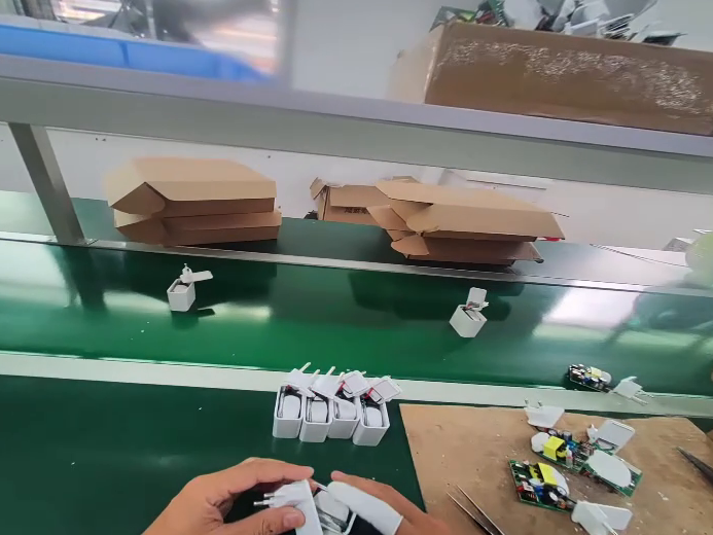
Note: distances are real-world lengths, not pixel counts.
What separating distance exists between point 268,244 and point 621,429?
85.5 cm

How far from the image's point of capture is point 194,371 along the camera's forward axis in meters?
0.434

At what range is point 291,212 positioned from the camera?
223.2 centimetres

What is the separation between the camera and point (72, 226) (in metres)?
0.730

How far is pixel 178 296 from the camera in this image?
57.9 cm

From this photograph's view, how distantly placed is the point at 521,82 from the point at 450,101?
5.4 centimetres

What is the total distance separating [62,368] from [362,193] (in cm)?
159.8

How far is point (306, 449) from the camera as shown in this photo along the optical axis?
1.353 feet

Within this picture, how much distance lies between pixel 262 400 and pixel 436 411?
0.233 m

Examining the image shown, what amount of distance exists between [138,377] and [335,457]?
0.921 feet

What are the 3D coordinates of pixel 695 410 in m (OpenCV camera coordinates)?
(0.514, 0.291, 0.577)

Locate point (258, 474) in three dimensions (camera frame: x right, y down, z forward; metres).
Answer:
(-0.081, 0.225, 0.273)

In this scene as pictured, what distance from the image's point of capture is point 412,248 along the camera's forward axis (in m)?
0.888

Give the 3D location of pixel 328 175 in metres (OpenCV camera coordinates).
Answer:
(-0.164, -0.697, 1.941)

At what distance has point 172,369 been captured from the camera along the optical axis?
1.443ft

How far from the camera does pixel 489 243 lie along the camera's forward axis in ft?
2.889

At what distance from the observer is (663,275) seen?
1190mm
